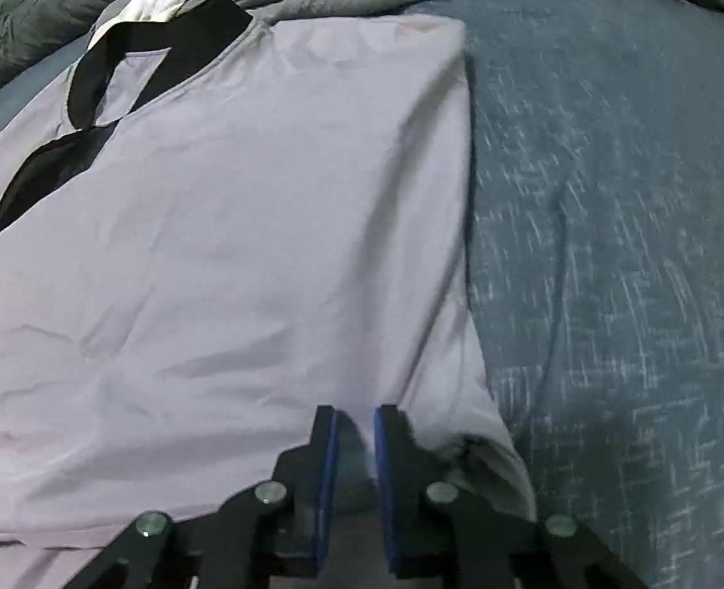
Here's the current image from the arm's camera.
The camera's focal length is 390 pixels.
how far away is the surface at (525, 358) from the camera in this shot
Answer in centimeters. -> Depth: 11.8 centimeters.
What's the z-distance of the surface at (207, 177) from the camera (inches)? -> About 5.7 inches.
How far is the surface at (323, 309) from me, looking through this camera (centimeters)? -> Maybe 11.8 centimeters.
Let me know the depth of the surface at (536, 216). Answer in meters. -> The camera is 0.147 meters from the surface at (536, 216).
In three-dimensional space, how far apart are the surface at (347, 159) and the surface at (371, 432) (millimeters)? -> roughly 97 millimeters
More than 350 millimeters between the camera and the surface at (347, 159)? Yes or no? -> no
